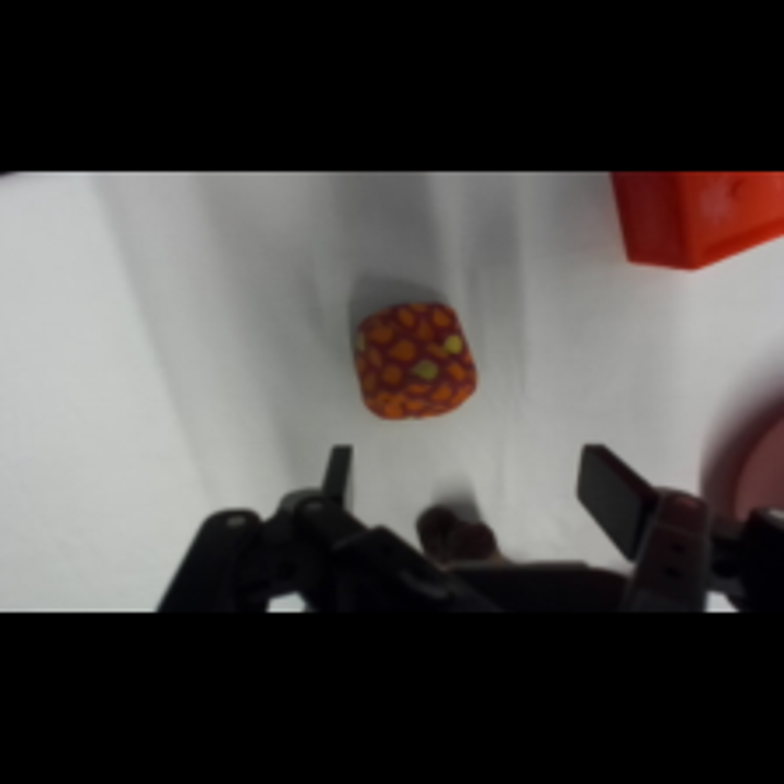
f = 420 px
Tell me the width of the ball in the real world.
0.059 metres.

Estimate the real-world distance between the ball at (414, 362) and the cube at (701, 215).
0.144 metres.

